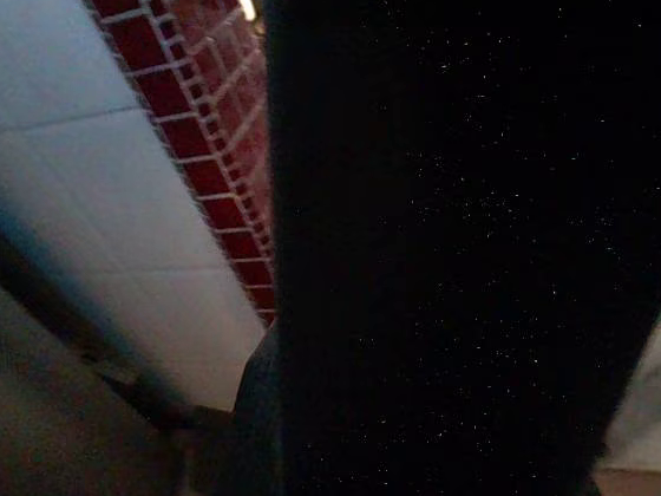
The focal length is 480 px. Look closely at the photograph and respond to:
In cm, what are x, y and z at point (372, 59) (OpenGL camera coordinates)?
(0.6, 2.5, -6.2)

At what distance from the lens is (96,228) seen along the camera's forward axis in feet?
1.93

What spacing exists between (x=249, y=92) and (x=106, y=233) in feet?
0.86

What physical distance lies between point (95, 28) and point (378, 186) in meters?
0.41

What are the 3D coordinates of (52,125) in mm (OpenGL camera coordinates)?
(-276, 121, -473)

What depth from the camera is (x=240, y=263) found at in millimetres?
548

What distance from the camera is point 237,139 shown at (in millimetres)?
448

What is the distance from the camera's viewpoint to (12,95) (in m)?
0.46

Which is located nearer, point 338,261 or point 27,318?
point 338,261

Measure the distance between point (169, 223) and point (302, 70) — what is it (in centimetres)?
51.1

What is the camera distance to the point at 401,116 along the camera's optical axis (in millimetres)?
63

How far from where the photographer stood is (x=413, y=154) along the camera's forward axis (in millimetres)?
63

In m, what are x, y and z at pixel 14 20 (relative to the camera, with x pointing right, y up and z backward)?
(-0.263, 0.189, -0.395)

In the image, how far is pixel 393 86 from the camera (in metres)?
0.06

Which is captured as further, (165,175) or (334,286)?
(165,175)

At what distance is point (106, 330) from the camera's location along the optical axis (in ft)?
2.62

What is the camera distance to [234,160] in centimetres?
44.4

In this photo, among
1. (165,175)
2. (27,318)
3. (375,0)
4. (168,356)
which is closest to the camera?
(375,0)

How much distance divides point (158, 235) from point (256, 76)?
0.718 ft

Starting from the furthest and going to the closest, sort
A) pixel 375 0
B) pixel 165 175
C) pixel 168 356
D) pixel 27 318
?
pixel 168 356 > pixel 27 318 > pixel 165 175 > pixel 375 0

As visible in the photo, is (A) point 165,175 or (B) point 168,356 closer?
(A) point 165,175

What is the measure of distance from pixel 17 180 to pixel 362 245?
612 mm

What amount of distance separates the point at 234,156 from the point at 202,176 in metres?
0.04
